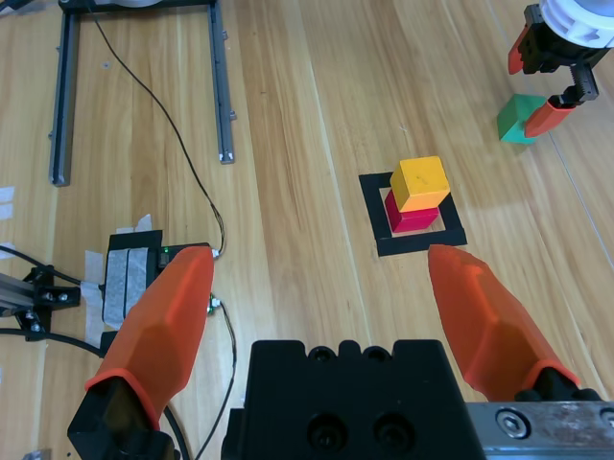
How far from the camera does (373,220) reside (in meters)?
0.423

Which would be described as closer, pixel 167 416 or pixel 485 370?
pixel 485 370

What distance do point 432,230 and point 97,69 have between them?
469 millimetres

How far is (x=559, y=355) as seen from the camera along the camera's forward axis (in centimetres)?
37.5

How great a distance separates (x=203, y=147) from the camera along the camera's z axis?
449mm

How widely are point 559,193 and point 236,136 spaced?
1.289 ft

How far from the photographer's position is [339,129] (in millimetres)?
465

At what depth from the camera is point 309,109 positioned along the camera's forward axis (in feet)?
1.555

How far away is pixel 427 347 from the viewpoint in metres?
0.081

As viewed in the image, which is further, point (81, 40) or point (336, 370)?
point (81, 40)

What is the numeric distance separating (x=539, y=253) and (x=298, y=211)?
272mm

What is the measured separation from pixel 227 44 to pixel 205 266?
474 mm

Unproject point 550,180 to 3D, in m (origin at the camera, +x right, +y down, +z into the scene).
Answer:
(0.294, -0.069, 0.449)

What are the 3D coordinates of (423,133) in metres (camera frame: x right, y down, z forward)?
(0.146, -0.130, 0.468)

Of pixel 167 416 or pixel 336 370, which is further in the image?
pixel 167 416

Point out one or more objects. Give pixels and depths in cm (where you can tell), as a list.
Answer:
- taped box (130, 278): 37.0 cm
- tape rectangle (422, 241)
- black cable (185, 153)
- red cube (413, 218): 38.4 cm
- yellow cube (419, 183): 35.1 cm

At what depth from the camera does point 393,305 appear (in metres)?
0.390

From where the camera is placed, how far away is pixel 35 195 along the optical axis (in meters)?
0.418
